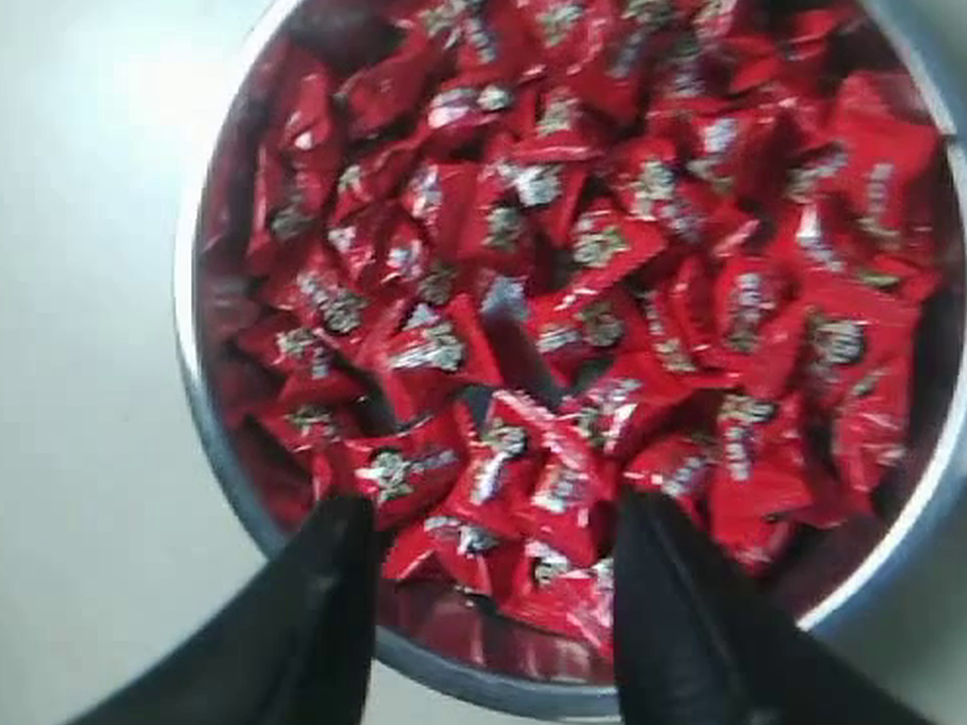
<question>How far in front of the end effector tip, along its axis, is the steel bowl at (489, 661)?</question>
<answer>111 millimetres</answer>
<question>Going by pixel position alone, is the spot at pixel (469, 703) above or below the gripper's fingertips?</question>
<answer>Below</answer>
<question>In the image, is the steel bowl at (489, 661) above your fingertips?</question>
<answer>No</answer>
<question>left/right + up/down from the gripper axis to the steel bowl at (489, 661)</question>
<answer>Left 1 millimetre / down 112 millimetres</answer>
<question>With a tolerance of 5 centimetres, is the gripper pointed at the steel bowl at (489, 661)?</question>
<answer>No</answer>
